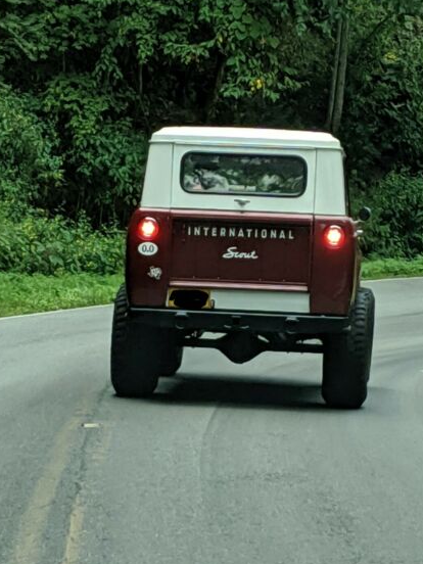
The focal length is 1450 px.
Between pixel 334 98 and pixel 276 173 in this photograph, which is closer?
pixel 276 173

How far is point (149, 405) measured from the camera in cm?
1275

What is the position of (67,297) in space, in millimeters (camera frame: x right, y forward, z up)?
(-2258, 22816, -249)

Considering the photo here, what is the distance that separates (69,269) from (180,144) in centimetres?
1462

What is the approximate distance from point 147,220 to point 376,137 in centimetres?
2626

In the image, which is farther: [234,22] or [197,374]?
[234,22]

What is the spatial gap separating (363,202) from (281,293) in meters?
23.2

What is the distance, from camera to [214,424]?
1168cm

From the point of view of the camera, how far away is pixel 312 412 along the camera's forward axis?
12776mm

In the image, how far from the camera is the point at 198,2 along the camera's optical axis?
31.7 metres

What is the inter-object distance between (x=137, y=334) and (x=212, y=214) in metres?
1.31

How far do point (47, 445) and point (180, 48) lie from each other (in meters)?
22.1

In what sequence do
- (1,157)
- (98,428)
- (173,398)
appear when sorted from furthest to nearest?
(1,157)
(173,398)
(98,428)

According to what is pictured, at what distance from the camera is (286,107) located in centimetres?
3644

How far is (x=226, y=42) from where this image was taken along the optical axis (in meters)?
31.7

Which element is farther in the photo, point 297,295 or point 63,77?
point 63,77

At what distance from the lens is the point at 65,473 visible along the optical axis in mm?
9186

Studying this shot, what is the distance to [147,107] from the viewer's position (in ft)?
112

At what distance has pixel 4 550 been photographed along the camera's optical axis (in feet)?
23.6

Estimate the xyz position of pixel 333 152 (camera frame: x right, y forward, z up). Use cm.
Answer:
(108, 1287, 115)

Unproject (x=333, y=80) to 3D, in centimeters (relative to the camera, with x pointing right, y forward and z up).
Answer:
(298, 3544, 493)

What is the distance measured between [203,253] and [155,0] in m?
20.1

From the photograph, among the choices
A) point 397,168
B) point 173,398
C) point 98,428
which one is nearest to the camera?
point 98,428
